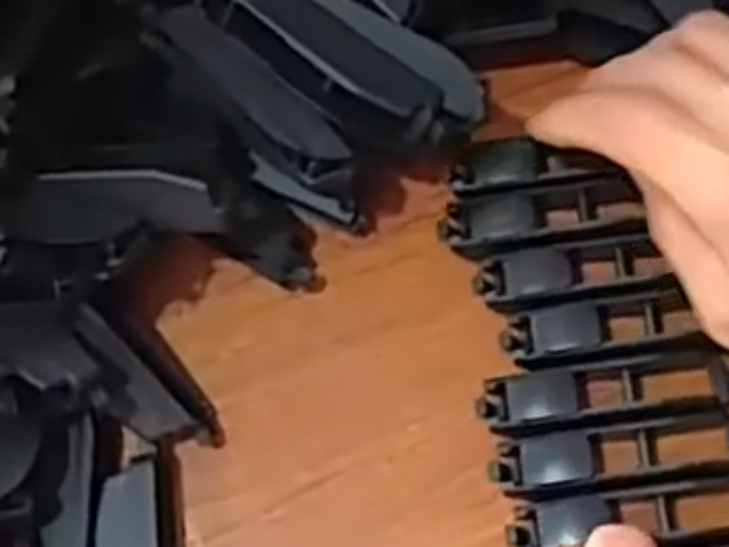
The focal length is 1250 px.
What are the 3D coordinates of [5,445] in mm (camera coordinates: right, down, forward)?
(-98, 47, 348)

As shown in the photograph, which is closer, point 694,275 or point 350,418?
point 694,275

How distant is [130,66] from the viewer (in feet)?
1.219

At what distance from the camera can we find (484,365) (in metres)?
0.374

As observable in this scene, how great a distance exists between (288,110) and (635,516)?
149mm

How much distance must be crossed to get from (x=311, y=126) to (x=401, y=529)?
0.119 meters

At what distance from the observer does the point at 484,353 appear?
376mm

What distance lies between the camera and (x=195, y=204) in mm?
348

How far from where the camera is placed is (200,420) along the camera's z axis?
14.33 inches

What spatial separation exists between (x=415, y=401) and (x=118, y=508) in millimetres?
91

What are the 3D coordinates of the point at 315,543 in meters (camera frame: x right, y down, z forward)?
(-0.014, 0.078, 0.364)

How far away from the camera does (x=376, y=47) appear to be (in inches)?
13.80

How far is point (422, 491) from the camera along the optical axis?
1.200ft

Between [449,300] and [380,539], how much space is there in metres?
0.075

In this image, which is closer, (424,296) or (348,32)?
(348,32)

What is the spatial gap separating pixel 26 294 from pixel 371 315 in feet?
0.340

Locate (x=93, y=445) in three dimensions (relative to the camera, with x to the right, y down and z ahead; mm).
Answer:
(-78, 49, 366)

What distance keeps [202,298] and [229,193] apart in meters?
0.050

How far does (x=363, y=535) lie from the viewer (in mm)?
364

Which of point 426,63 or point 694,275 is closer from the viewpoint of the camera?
point 694,275

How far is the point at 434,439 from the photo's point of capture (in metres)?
0.371
